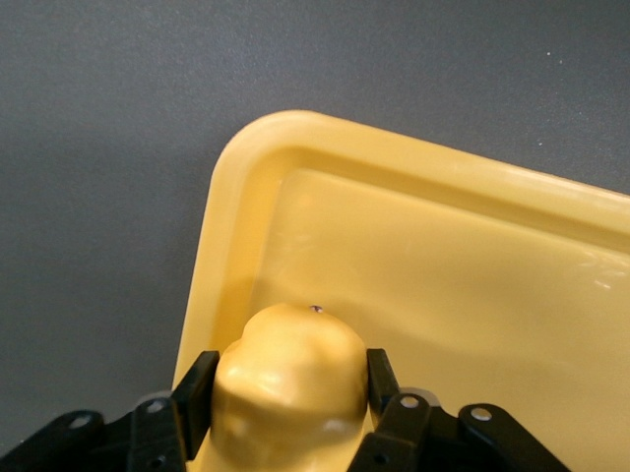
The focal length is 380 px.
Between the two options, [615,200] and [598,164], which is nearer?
[615,200]

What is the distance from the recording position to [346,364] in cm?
13.6

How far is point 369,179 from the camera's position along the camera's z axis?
175 mm

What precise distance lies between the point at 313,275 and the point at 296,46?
0.355 ft

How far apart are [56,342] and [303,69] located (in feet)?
0.667

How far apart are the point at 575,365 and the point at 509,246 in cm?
7.1

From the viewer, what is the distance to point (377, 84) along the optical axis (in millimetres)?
175

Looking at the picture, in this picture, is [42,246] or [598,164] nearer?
[598,164]

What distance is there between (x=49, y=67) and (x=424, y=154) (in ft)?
0.601

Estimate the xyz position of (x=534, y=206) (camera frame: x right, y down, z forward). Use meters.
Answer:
(0.091, -0.014, 0.159)

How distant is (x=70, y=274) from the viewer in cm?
20.7

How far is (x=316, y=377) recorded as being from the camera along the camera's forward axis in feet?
0.424

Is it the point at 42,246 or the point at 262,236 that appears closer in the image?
the point at 262,236

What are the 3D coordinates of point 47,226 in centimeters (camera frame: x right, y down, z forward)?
(-14.4, -0.7, 20.2)

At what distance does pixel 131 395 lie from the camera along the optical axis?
22.1cm

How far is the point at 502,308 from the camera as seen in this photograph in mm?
187

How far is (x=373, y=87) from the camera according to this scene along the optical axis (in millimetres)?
175

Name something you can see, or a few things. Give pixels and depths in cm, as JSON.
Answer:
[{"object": "tray", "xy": [443, 285], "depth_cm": 18.7}, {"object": "lumpy yellow-tan potato", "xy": [287, 388], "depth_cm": 12.5}]
